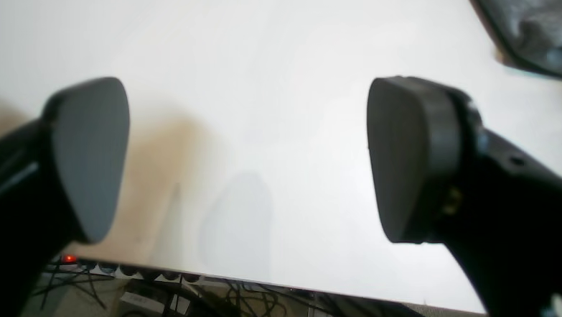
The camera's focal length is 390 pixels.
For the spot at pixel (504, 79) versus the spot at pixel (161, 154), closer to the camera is the spot at pixel (161, 154).
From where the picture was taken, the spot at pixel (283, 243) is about 0.181 m away.
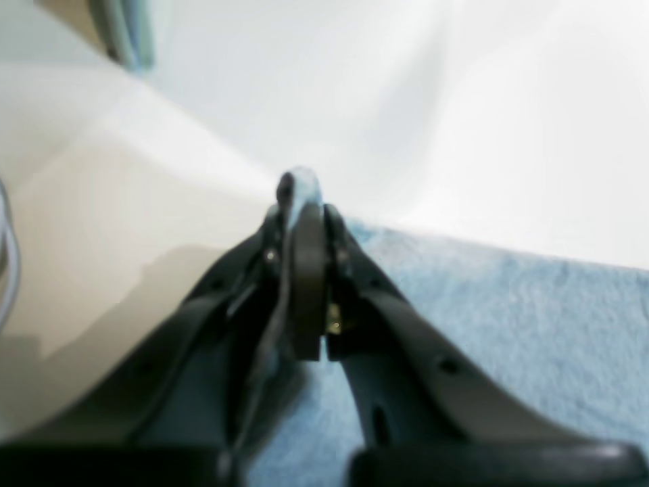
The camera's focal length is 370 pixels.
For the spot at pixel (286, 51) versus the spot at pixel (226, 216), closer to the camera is the spot at pixel (226, 216).
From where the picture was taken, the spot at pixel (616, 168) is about 0.262 m away.
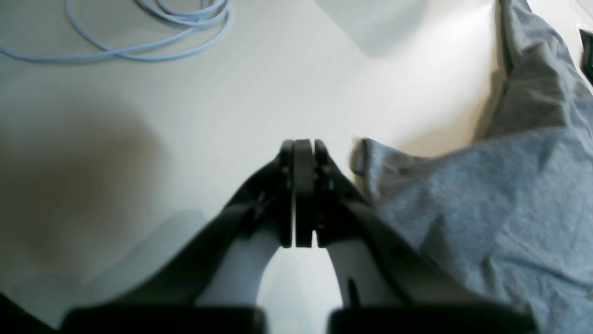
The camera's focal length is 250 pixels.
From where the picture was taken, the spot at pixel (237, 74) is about 0.265 m away.
